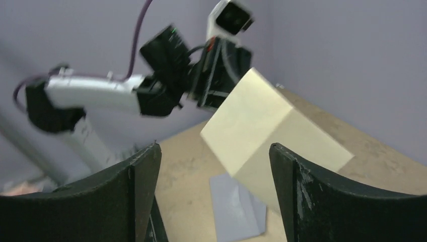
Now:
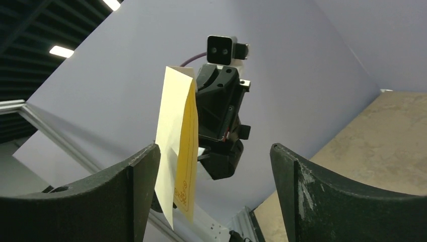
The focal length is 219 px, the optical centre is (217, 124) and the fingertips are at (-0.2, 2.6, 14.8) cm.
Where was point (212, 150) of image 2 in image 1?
[166, 92]
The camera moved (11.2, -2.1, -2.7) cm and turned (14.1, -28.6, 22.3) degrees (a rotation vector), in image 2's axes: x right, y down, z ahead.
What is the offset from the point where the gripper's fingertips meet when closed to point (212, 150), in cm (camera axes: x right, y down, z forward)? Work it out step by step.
Same point in image 1: (166, 92)
Lens distortion: small
With the camera's turn undone = (166, 92) rotated by (-14.1, 28.6, -22.3) degrees = (278, 146)
Parallax in x = 278 − 212 = 66 px
Pixels from centre = 278 − 217 = 61 px
Depth = (focal length × move right − pixels from centre × move ahead) / parallax = (219 × 11.2 − 61 × (-2.7)) / 66 = (2452.8 − (-164.7)) / 66 = 2617.5 / 66 = 39.7 cm
Right of the camera ≈ -1.0 cm
Down from the camera ≈ 4.9 cm
From the fingertips = (right, down, depth) − fingertips = (-1.0, 4.9, 39.7) − (-0.2, 2.6, 14.8) = (-0.8, 2.3, 24.9) cm
If I closed now, would that point be between the fingertips? no
